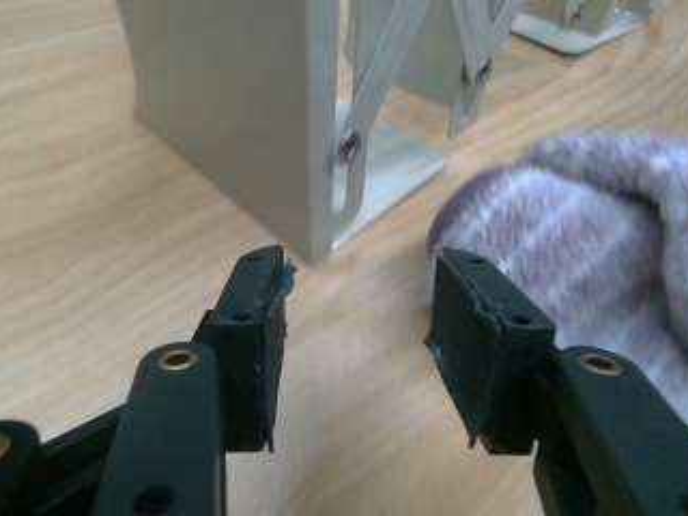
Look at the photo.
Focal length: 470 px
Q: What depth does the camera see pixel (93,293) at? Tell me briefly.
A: Around 6.3 inches.
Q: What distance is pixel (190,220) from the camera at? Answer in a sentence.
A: That's 7.3 inches.
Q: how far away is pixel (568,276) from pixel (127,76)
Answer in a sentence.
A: I'd say 9.7 inches.
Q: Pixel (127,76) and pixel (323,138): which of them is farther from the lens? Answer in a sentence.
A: Pixel (127,76) is deeper.
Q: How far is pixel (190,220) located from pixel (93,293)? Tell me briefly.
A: 1.8 inches or so.
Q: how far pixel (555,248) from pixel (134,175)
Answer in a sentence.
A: My estimate is 6.7 inches.
